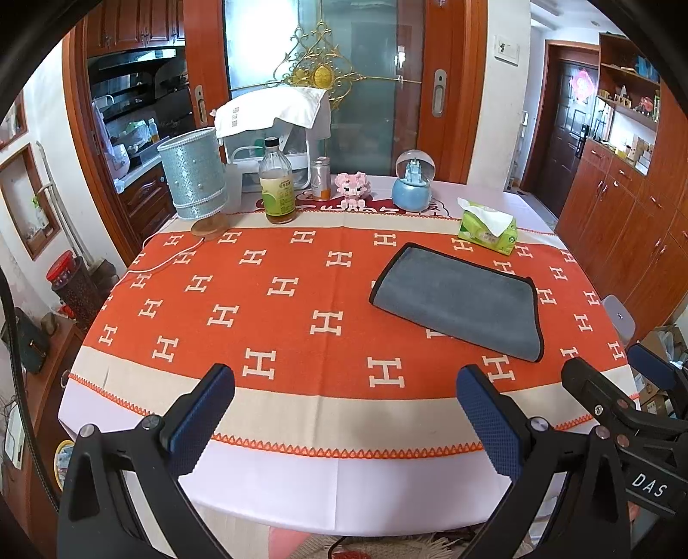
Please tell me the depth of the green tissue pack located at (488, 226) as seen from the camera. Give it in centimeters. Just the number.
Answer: 47.7
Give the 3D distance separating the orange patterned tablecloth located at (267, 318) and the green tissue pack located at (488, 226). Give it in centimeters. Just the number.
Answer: 46.3
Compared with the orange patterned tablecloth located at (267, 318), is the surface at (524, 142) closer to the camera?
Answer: No.
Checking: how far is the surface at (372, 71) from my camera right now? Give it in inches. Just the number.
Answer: 23.2
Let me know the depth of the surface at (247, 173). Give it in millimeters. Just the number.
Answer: 645
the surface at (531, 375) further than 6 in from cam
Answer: Yes.
